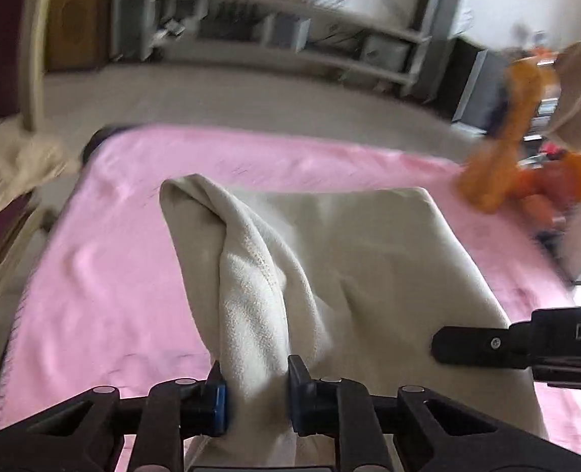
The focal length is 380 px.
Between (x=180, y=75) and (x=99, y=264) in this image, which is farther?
(x=180, y=75)

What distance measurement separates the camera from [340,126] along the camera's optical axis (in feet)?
5.649

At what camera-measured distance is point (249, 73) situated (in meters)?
2.135

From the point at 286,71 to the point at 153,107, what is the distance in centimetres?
105.0

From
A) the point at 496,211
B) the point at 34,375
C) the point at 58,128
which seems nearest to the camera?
the point at 34,375

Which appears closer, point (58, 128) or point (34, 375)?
point (34, 375)

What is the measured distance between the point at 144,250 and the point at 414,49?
7.619ft

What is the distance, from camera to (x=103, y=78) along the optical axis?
5.862 feet

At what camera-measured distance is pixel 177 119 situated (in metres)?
1.471

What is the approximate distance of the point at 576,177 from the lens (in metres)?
0.523

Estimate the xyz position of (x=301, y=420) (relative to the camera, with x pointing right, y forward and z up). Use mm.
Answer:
(4, 94, -50)

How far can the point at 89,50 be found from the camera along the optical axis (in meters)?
1.754

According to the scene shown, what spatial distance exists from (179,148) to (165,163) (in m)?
0.044

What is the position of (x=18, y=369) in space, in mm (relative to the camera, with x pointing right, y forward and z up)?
(-205, 218, -97)

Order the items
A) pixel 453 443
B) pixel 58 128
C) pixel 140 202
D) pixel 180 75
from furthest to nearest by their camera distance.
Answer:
pixel 180 75
pixel 58 128
pixel 140 202
pixel 453 443

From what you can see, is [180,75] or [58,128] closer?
[58,128]

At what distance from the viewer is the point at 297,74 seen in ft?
7.448

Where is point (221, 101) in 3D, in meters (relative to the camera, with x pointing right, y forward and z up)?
(-0.319, 1.695, 0.644)

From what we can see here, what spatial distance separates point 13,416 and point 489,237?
59.8 centimetres

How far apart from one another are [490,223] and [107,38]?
2.236m

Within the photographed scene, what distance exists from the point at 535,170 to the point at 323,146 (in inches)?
15.26

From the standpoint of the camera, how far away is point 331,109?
1.877 m

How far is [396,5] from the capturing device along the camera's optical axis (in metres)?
2.068
